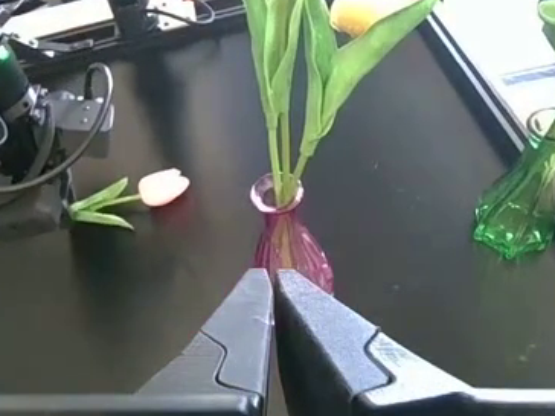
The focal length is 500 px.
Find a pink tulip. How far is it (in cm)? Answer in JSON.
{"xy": [163, 185], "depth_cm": 51.1}
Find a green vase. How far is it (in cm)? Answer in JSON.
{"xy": [516, 212], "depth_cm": 39.3}
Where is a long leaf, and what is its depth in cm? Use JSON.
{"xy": [102, 197], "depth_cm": 53.3}
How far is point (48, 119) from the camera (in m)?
0.426
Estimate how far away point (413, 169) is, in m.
0.499
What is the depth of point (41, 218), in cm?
40.1
